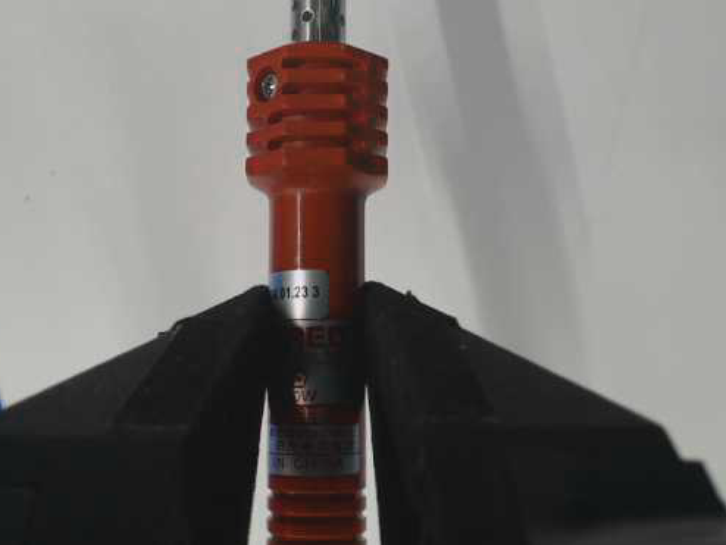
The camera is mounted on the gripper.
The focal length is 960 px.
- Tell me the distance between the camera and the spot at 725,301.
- 22.6 centimetres
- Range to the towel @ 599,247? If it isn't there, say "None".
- None
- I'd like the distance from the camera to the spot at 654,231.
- 22.3 centimetres
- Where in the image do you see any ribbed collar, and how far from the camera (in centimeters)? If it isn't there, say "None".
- 316,112, 15.5 centimetres
